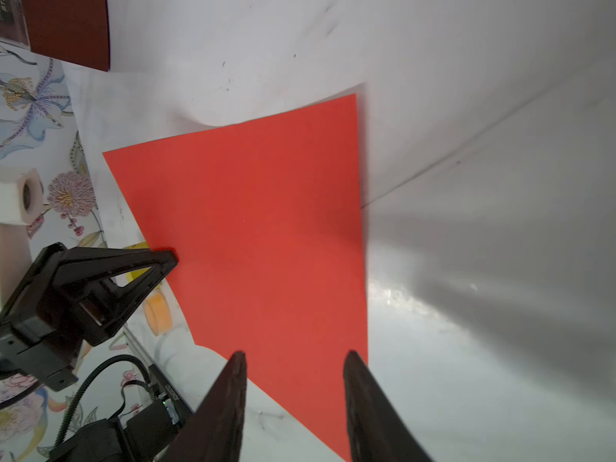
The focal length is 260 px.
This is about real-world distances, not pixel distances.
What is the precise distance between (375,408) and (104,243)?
69.5cm

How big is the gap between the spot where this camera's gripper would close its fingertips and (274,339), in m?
0.097

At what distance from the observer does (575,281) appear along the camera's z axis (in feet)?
0.261

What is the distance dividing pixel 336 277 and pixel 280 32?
4.56 inches

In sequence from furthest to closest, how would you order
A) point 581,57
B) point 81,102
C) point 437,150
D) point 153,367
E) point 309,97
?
point 153,367 > point 81,102 > point 309,97 > point 437,150 > point 581,57

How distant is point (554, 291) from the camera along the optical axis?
0.083 meters

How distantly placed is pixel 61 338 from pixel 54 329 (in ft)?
0.063

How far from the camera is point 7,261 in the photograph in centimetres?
16.3

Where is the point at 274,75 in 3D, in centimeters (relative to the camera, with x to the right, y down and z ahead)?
(-1.7, -7.4, 12.7)

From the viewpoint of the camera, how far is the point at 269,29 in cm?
12.2

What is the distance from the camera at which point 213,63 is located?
15.5 cm

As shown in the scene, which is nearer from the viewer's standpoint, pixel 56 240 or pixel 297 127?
pixel 297 127

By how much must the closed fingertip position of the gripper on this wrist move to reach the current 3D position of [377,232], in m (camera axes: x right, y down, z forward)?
(0.037, -0.046, 0.019)

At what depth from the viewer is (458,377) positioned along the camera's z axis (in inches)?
4.30

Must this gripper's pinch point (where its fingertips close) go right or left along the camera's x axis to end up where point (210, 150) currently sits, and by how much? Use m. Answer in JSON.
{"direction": "left", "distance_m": 0.062}

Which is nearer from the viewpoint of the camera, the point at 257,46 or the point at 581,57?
the point at 581,57

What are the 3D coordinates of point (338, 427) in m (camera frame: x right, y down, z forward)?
(0.018, 0.113, 0.167)

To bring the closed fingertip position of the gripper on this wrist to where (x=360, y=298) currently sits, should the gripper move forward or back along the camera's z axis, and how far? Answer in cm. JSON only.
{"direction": "forward", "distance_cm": 3.3}

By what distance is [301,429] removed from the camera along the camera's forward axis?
0.638 feet

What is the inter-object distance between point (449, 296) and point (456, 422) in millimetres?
53

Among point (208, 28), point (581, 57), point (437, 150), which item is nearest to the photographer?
point (581, 57)

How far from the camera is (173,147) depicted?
0.669 ft

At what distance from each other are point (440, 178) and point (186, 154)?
0.589 feet

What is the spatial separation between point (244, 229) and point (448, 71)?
5.35 inches

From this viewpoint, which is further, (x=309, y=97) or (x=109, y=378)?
(x=109, y=378)

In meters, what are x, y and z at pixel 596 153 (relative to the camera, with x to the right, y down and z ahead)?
(0.073, -0.019, 0.070)

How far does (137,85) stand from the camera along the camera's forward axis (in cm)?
23.8
